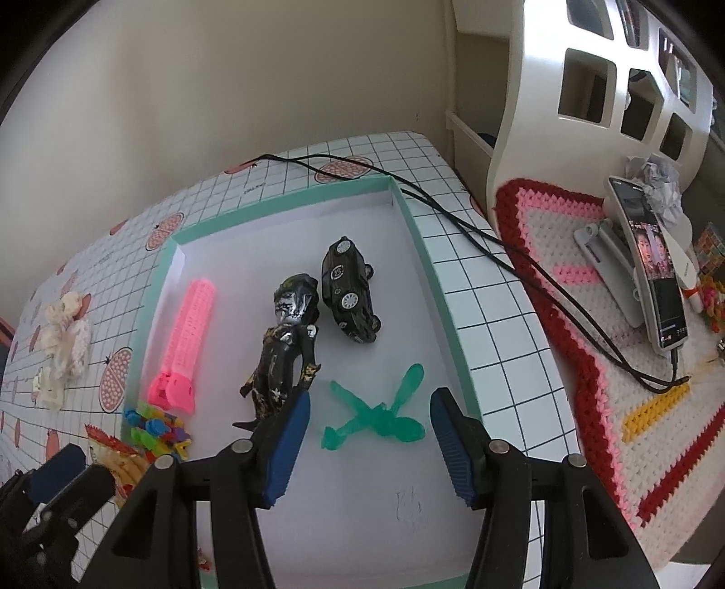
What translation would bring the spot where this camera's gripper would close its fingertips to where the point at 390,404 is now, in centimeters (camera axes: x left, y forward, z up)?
(-1.2, 2.5, -1.2)

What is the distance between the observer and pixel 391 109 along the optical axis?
0.374m

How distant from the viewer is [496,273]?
0.642 feet

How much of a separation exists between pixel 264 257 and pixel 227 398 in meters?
0.123

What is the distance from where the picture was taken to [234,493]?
0.056 m

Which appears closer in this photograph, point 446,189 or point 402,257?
point 402,257

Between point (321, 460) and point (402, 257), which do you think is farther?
point (402, 257)

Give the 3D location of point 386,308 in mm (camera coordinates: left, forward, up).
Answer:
(-13, 188, 7)

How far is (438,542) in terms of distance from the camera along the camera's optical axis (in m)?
0.110

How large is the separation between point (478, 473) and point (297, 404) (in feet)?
0.239

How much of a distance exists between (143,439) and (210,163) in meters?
0.493

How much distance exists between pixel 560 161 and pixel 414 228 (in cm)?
16.7

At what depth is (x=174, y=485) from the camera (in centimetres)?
5.4

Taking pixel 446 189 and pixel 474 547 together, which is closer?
pixel 474 547

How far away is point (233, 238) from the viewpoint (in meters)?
0.244

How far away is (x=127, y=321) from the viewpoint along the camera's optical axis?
8.67 inches

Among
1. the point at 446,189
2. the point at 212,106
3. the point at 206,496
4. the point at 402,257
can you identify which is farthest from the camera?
the point at 212,106

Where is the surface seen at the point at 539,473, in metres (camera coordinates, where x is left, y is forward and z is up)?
(-0.050, 0.060, -0.045)

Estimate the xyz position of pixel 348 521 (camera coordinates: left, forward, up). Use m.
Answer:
(0.010, 0.122, -0.109)

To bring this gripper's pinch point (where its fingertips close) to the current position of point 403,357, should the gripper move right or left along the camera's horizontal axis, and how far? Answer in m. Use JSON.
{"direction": "right", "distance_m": 0.021}

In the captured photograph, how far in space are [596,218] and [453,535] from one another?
0.321 meters

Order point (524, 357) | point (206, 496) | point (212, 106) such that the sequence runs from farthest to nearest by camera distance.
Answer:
point (212, 106)
point (524, 357)
point (206, 496)

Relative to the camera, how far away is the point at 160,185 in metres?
0.399

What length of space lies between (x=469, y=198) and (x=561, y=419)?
214mm

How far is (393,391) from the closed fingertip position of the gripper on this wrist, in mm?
33

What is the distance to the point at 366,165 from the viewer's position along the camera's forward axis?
10.98 inches

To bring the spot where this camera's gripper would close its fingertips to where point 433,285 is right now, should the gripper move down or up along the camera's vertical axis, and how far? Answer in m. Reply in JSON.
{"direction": "up", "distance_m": 0.057}
